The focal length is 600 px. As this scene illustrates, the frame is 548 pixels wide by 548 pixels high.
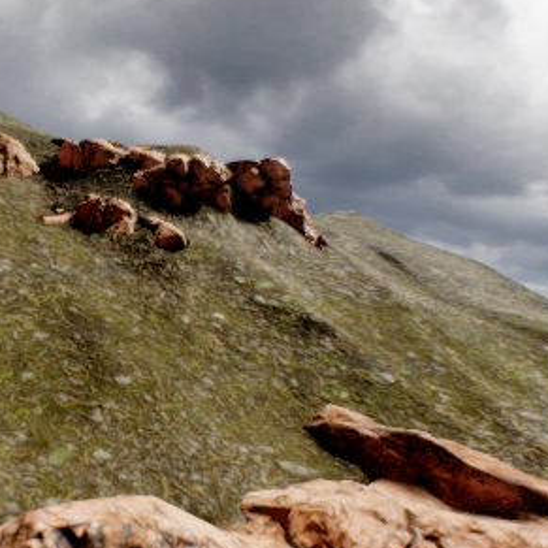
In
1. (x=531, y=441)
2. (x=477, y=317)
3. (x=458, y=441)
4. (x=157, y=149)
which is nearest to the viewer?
(x=458, y=441)

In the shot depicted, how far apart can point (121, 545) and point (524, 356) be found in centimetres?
5492

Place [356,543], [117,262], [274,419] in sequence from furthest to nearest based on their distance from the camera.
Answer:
[117,262] → [274,419] → [356,543]

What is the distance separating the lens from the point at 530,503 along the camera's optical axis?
41.3 meters

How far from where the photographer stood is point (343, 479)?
39.5 m

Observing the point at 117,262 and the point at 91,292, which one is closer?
the point at 91,292

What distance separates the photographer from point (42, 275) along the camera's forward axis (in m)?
47.1

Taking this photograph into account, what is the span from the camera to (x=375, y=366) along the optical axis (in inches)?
2086

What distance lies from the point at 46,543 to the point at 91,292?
30.1 m

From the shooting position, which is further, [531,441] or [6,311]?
[531,441]

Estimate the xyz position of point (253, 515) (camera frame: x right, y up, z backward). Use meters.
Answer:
(-1.28, -12.70, -31.80)

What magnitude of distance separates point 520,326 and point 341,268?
21876 mm

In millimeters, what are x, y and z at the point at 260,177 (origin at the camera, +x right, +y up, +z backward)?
(-2171, 11565, -74607)

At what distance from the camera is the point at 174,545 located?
2168cm

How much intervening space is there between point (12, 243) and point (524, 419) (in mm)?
45179

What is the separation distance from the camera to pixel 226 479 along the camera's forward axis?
33.8m

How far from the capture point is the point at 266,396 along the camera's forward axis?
44.5 meters

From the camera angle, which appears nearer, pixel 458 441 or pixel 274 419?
pixel 274 419

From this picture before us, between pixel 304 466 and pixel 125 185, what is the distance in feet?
129

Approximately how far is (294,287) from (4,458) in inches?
1465

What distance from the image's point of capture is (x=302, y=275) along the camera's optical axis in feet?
215

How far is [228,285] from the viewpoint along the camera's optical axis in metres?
56.6

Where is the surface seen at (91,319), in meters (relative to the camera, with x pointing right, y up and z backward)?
(-13.96, -3.46, -43.89)
